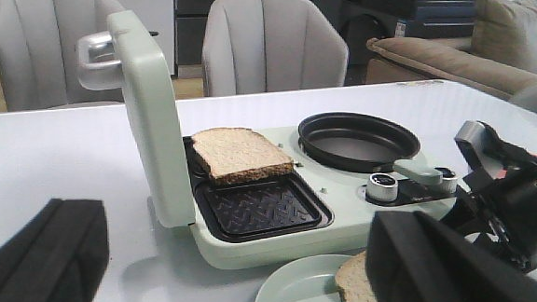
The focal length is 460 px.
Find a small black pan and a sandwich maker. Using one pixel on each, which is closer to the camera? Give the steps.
Small black pan: at (349, 142), depth ≈ 67.0 cm
Sandwich maker: at (314, 210), depth ≈ 49.1 cm
Comparison: 49.1 < 67.0
Closer: sandwich maker
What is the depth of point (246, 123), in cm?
85.7
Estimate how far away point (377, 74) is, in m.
1.968
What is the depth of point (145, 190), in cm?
62.5
